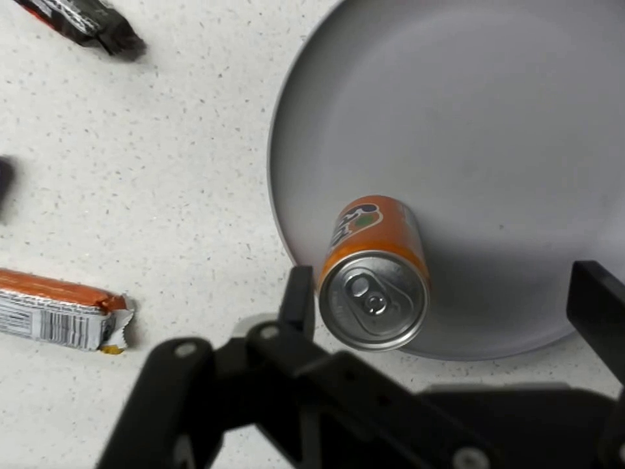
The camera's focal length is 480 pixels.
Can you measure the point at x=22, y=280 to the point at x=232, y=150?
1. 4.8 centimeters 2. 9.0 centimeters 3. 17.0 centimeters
3
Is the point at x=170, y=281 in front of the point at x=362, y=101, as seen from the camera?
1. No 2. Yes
1
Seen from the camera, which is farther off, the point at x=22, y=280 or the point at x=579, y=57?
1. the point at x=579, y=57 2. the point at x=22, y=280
2
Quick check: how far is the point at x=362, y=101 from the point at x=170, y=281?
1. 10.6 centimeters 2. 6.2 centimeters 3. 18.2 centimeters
3
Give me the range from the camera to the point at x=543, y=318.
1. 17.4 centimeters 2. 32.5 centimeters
2
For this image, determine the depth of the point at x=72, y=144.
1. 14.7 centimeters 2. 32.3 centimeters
2
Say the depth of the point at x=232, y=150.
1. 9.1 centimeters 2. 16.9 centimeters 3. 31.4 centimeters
3
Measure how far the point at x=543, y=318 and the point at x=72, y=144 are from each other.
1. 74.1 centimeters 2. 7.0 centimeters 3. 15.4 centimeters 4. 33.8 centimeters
4
